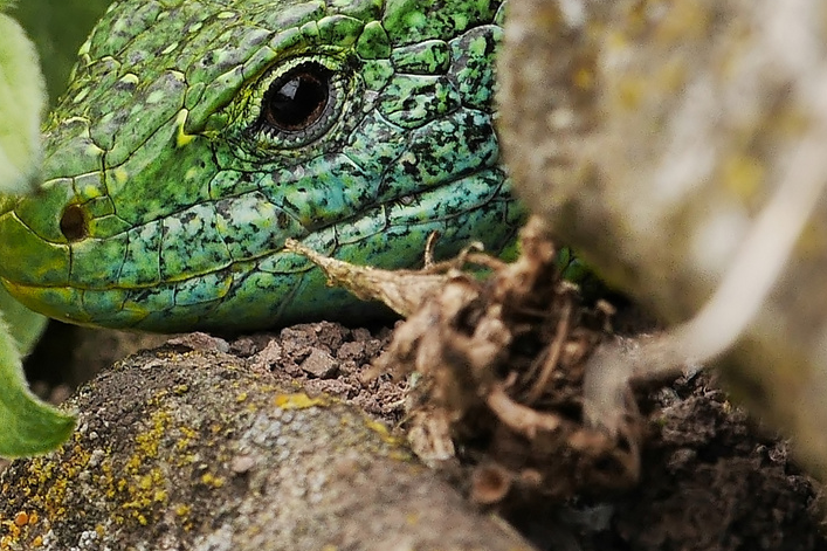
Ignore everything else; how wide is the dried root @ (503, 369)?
About 0.014 m.

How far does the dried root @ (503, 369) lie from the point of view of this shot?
About 0.130 m.

